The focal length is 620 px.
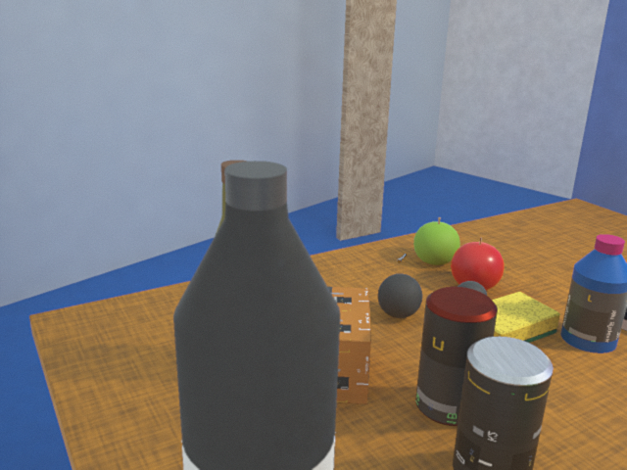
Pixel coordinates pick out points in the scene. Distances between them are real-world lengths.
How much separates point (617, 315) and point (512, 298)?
12.4 centimetres

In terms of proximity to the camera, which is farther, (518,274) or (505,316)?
(518,274)

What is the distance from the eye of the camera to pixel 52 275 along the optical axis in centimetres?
272.1

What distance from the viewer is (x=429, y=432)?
1.938ft

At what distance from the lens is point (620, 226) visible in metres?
1.12

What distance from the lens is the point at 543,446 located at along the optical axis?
22.71 inches

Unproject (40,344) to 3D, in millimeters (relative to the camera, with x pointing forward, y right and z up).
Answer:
(716, -316, -126)

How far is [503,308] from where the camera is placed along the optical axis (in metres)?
0.76

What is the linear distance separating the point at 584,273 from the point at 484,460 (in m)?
0.30

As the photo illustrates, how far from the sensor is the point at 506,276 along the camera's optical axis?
912mm

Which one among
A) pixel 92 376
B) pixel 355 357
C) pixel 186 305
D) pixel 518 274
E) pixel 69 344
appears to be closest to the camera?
pixel 186 305

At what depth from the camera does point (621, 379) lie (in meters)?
0.68

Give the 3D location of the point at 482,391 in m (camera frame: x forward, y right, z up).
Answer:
(0.483, 0.132, -0.122)

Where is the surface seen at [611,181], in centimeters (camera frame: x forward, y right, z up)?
(118.7, 57.3, 10.2)

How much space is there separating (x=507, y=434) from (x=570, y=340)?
11.82 inches

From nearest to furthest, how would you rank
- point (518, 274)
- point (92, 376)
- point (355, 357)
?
1. point (355, 357)
2. point (92, 376)
3. point (518, 274)

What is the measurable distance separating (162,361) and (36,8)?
2149 millimetres

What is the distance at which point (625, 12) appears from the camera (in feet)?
3.63

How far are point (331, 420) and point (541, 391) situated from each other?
0.711ft

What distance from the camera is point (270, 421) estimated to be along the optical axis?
30.3 centimetres

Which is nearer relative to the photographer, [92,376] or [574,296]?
[92,376]

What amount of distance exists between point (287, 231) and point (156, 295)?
572 mm
